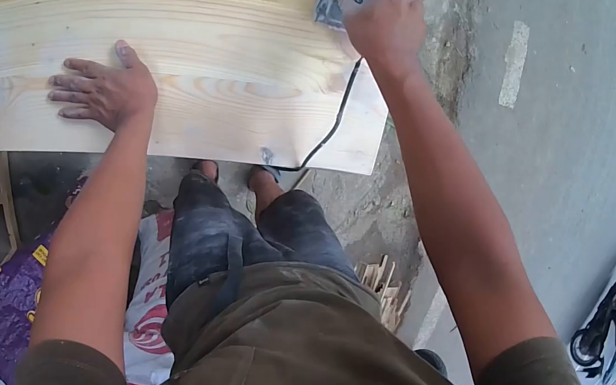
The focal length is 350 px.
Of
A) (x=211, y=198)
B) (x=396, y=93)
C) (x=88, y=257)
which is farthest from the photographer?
(x=211, y=198)

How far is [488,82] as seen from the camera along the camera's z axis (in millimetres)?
1428

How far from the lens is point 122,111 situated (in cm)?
42.7

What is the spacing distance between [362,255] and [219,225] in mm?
1095

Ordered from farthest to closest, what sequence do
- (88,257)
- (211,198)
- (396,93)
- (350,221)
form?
(350,221), (211,198), (396,93), (88,257)

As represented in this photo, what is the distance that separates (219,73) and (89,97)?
20.1 cm

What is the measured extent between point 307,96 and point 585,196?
8.147 ft

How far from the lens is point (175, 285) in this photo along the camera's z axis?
506mm

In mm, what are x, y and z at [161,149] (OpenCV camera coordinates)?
(-231, -72, 512)

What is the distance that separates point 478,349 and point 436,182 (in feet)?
0.530

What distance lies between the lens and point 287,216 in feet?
2.617

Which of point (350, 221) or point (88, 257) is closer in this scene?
point (88, 257)

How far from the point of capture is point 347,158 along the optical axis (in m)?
0.600

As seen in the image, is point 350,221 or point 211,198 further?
point 350,221

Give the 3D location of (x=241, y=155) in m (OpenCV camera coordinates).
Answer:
(-0.108, -0.061, 0.556)

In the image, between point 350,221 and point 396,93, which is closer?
point 396,93

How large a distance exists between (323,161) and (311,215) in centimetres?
23.8

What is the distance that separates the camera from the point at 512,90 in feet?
4.765

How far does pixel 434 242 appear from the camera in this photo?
32.4cm

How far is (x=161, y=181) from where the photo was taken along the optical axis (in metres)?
1.251

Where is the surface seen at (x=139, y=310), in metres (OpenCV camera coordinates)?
(-0.501, 0.335, 0.895)

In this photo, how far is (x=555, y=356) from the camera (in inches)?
7.56

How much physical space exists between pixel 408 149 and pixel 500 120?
146.4 centimetres
